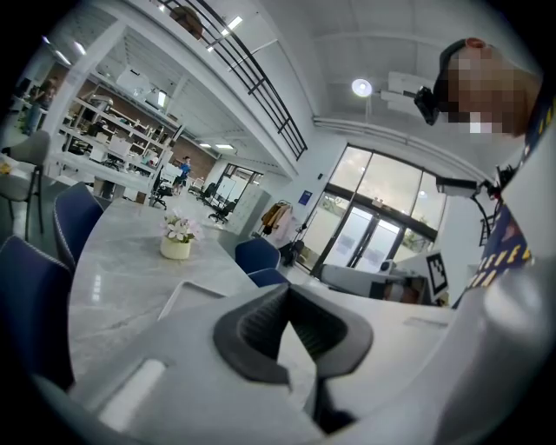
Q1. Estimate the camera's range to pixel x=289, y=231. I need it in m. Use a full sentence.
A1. From the lens, pixel x=289, y=231 is about 3.89 metres away.

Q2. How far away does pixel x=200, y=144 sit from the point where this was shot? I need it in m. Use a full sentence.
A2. Pixel x=200, y=144 is at a depth of 4.86 metres.

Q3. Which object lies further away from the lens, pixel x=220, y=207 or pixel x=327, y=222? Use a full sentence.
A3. For pixel x=220, y=207 versus pixel x=327, y=222, the deeper object is pixel x=220, y=207.

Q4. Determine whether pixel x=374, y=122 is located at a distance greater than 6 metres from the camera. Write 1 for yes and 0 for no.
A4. 0

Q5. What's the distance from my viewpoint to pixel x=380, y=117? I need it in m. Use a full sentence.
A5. The picture puts pixel x=380, y=117 at a depth of 2.88 metres.

